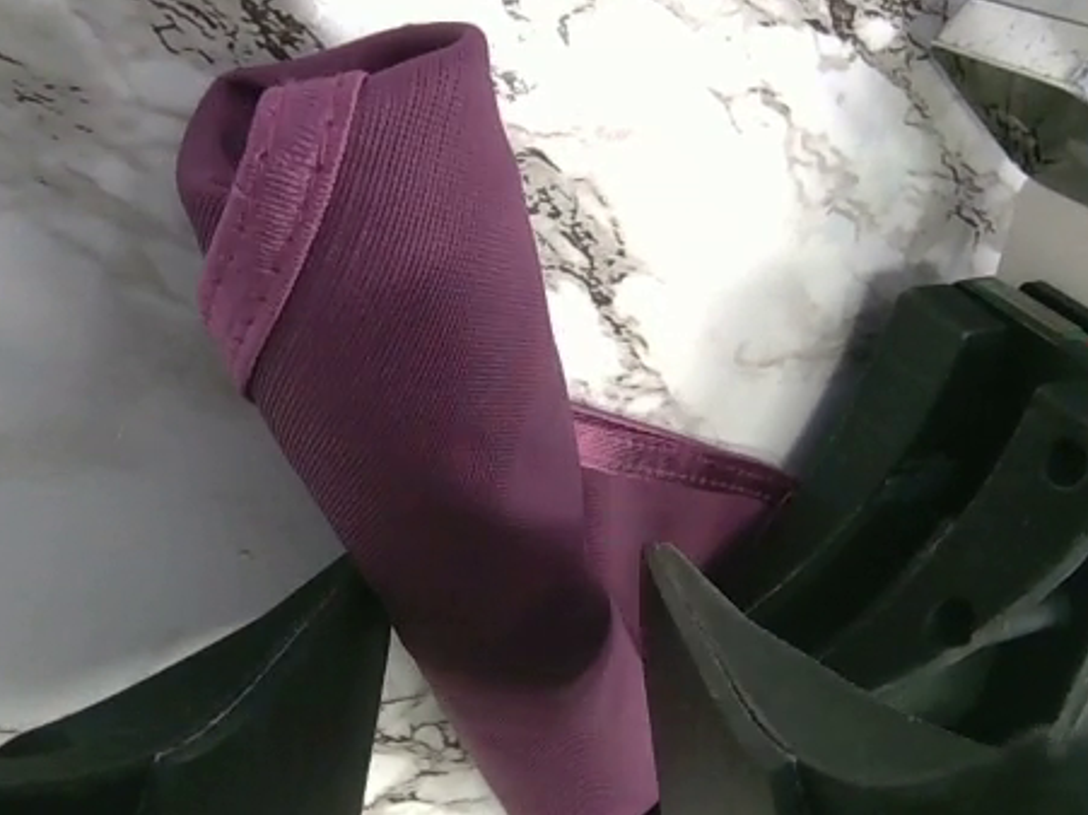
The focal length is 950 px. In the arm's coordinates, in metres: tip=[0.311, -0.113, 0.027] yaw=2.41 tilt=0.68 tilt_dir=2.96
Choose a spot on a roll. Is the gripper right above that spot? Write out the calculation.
Roll: at (425, 338)
Spot straight below the gripper: (511, 564)
Error right in the image ≈ -0.019 m
Error up in the image ≈ 0.048 m
Image right, in the arm's axes = (cos(yaw), sin(yaw)) = (cos(2.41), sin(2.41)) = (-0.744, 0.668)
Image up, in the arm's axes = (-sin(yaw), cos(yaw)) = (-0.668, -0.744)
Move = error right × image right + error up × image up = -0.019 × (-0.744, 0.668) + 0.048 × (-0.668, -0.744) = (-0.018, -0.048) m
Goal = tip + move = (0.311, -0.113) + (-0.018, -0.048) = (0.293, -0.161) m
Length of the move = √((-0.018)² + (-0.048)²) = 0.051 m
Lined up (within 0.02 m)? 0.051 ≥ 0.02, so no
